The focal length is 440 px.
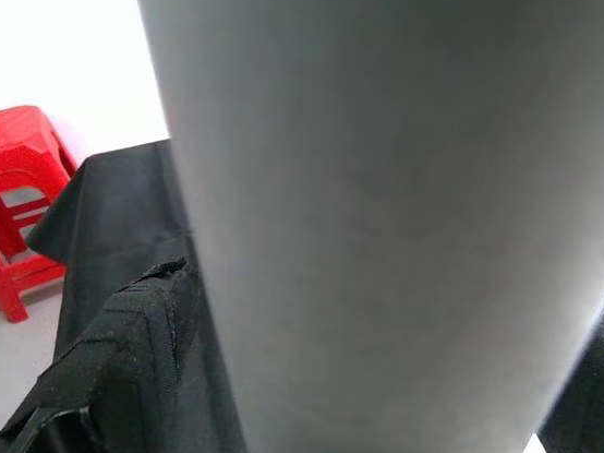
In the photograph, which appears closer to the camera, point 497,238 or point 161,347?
point 497,238

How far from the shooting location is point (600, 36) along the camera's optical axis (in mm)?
42

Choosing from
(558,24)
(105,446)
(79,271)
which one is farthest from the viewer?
(79,271)

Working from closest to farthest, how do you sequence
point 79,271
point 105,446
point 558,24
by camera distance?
point 558,24, point 105,446, point 79,271

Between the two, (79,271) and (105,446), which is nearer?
(105,446)

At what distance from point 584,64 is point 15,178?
1.167 meters

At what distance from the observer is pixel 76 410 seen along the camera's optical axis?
0.058 meters

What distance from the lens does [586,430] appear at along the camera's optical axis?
68mm

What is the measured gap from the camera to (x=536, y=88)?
42 mm

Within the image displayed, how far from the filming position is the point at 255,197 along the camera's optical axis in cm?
5.2

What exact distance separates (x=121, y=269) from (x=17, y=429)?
10.21 inches

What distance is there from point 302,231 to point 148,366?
41 millimetres

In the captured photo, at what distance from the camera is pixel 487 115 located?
43 millimetres

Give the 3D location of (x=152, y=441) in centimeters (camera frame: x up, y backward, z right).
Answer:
(-3.6, -7.3, -2.5)

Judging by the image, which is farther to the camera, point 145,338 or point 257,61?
point 145,338

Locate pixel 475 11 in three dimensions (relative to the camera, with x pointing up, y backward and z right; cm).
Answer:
(2.0, -4.0, 1.6)

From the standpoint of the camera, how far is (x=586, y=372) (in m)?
0.069

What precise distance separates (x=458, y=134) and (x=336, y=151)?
12 mm

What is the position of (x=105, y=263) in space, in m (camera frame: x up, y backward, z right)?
(-0.026, -0.307, -0.137)

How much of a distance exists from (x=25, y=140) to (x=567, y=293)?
1136 mm

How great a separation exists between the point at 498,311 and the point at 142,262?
28.7cm

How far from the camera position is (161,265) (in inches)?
3.73

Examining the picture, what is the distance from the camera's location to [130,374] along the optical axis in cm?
6.8
